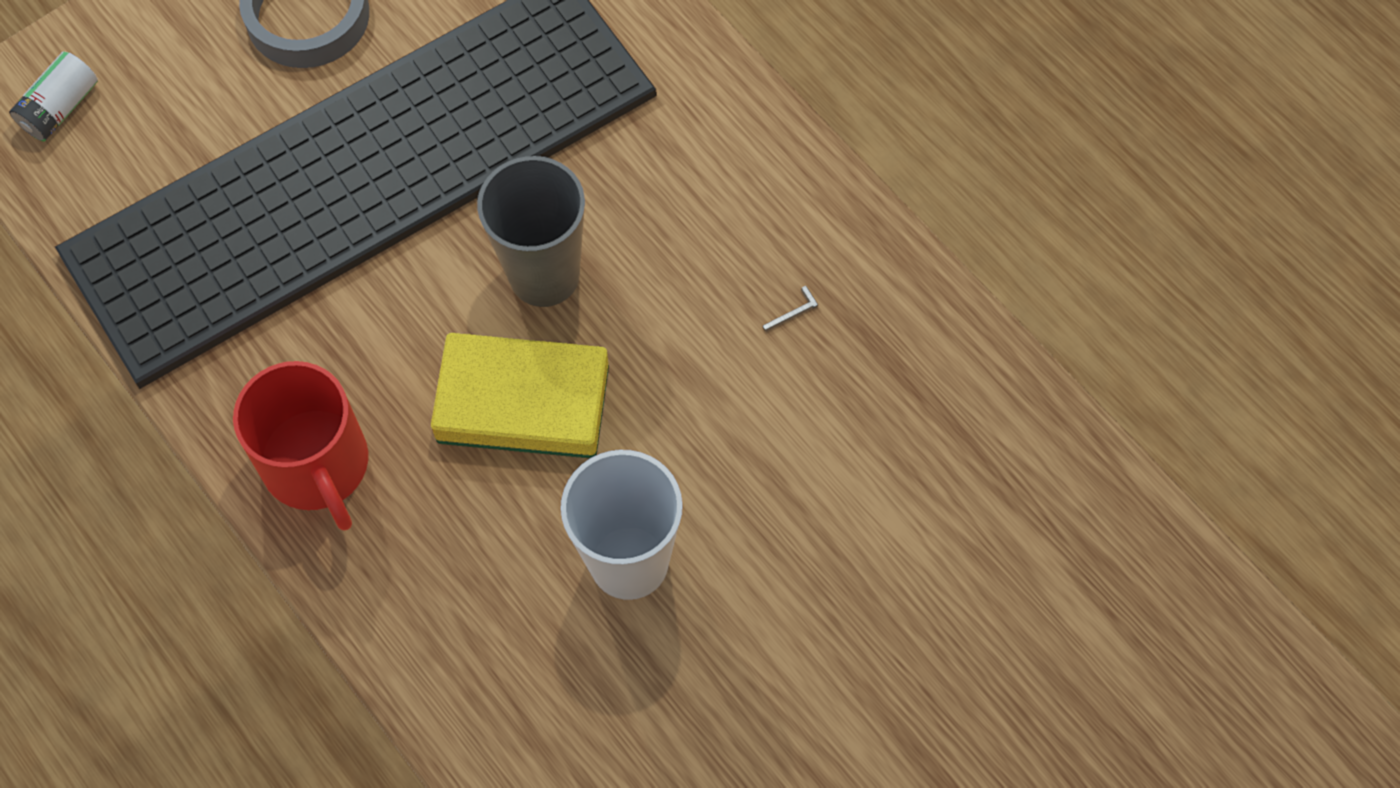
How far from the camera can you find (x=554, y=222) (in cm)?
141.0

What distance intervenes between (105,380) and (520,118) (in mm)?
1141

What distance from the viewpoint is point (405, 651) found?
1323 mm

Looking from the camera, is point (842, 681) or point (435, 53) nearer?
point (842, 681)

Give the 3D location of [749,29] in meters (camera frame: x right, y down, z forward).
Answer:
(0.065, -0.480, 2.614)

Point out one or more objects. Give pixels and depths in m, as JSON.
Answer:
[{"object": "mug", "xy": [298, 430], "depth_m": 1.383}, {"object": "sponge", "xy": [520, 395], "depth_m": 1.364}]

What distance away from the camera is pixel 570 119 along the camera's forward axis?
146.6 cm

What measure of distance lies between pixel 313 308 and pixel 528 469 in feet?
0.662

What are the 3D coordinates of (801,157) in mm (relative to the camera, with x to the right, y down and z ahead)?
(75, -175, 1470)

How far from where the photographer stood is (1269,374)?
2.408m

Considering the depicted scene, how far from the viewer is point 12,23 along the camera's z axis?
2.632 meters

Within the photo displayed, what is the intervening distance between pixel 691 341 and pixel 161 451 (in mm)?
1171

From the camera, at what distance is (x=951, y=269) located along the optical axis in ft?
4.696

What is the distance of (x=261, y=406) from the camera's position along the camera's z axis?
1344mm

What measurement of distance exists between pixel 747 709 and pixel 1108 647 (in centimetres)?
24.3

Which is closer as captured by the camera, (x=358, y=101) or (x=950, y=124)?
(x=358, y=101)

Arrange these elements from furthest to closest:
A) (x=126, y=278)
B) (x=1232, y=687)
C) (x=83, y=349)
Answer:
(x=83, y=349), (x=126, y=278), (x=1232, y=687)

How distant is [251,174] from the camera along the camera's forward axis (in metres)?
1.450
